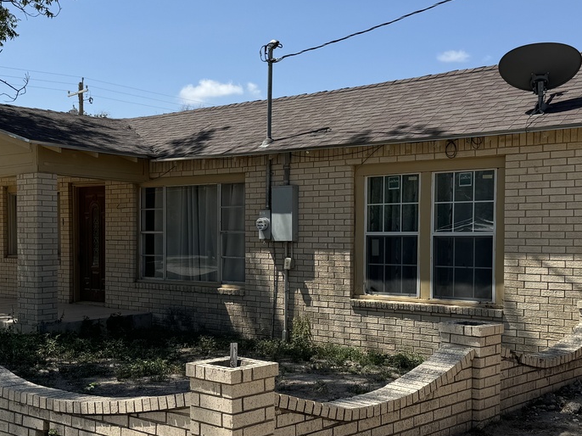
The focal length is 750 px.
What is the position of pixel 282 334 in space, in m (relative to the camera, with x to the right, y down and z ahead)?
(-0.14, 1.83, 11.65)

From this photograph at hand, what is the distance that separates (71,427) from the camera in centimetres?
498

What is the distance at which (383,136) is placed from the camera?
1051 cm

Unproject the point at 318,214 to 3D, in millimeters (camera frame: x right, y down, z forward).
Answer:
(402, -51, 11446)

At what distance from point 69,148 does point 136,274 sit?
9.97 ft

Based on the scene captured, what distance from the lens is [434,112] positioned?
11.0 m

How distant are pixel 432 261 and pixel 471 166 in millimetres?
1389

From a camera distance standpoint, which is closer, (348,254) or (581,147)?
(581,147)

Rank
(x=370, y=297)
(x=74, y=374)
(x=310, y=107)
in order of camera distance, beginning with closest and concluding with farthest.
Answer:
(x=74, y=374), (x=370, y=297), (x=310, y=107)

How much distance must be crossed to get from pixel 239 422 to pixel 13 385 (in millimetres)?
2265

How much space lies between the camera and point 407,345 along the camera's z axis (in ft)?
34.2

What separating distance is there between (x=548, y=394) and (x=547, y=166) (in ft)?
9.67

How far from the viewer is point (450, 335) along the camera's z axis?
22.0 ft

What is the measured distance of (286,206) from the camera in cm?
1159

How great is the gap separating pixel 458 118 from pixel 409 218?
1.51 m

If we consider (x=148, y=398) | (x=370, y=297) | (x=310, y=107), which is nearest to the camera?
(x=148, y=398)

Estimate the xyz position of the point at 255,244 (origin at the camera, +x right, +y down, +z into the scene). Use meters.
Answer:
(-0.59, 0.44, 12.16)

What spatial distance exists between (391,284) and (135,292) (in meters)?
5.25

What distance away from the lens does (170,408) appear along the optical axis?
4.41 meters

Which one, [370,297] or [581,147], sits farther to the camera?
[370,297]

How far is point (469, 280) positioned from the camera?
10153 millimetres

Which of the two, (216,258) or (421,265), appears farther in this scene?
(216,258)

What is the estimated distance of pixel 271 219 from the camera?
38.3 ft
